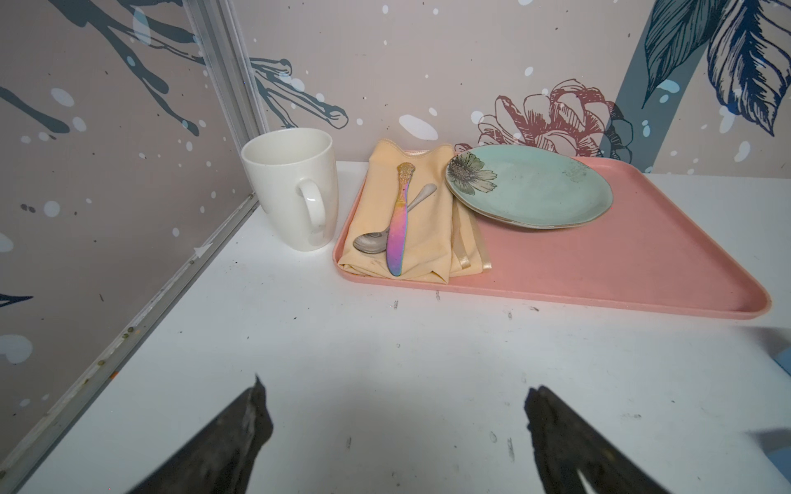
I need to line up with the pink tray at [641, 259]. How far sideways?
right 24.9 cm
What is the fingertip distance to the green plate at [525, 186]?
34.7 cm
How far in the gripper's pointing direction does the pink tray lie beyond the fingertips?
17.8 cm
